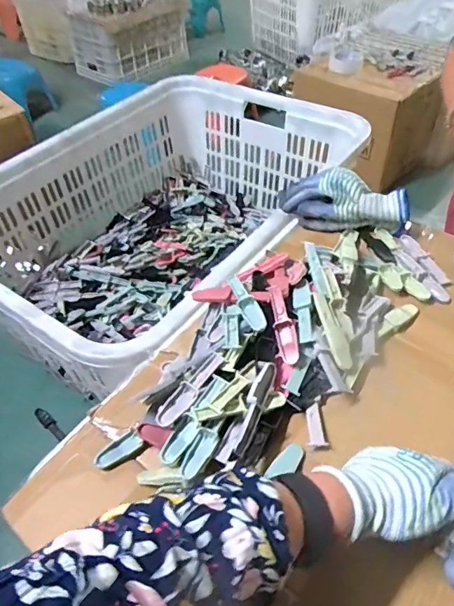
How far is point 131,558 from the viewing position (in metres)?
0.246

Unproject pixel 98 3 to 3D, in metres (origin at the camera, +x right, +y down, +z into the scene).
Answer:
(-0.554, -1.287, 1.943)

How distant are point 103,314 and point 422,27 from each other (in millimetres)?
1797

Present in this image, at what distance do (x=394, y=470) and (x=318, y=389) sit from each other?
151 millimetres

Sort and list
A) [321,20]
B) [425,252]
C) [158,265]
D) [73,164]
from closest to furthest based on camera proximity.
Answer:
[425,252] < [73,164] < [158,265] < [321,20]

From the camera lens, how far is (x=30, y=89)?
1831mm

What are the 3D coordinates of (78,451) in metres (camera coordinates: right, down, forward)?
(-0.159, 0.158, 0.480)

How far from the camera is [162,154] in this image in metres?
1.273

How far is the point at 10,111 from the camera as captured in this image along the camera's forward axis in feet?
3.830

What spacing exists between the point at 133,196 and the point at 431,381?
0.923 metres

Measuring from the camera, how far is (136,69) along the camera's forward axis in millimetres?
2245

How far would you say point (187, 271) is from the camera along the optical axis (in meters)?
1.179

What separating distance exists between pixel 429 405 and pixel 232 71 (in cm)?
157.2

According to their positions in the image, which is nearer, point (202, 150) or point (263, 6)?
point (202, 150)

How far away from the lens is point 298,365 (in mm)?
518

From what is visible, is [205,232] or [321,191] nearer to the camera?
[321,191]

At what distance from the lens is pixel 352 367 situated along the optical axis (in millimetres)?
526

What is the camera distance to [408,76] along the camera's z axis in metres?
1.404

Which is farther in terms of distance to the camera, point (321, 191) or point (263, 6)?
point (263, 6)

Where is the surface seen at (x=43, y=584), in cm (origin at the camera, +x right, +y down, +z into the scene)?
(-8.9, 13.7, 21.9)

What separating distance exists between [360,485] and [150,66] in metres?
2.448

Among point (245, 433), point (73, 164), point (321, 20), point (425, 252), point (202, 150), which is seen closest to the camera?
point (245, 433)

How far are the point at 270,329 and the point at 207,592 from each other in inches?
12.41
